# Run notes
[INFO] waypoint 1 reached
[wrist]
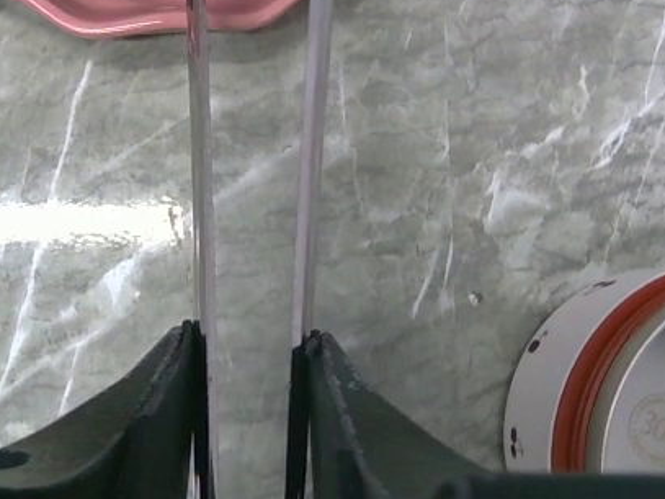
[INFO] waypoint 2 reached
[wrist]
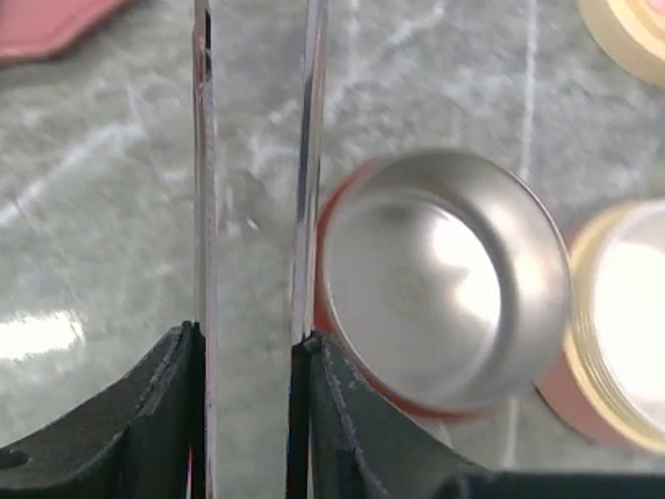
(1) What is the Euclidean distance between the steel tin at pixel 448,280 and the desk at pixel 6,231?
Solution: About 20.3 centimeters
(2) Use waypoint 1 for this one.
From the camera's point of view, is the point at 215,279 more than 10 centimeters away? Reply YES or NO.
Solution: YES
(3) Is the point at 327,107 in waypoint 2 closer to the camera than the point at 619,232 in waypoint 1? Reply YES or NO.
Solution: NO
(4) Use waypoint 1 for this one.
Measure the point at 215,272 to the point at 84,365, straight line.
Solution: About 5.2 centimeters
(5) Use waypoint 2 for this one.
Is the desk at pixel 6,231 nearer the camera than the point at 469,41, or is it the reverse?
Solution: The desk at pixel 6,231
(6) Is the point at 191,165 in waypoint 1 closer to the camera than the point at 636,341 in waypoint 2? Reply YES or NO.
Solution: YES
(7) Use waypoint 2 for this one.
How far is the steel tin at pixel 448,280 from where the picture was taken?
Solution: About 31.3 centimeters
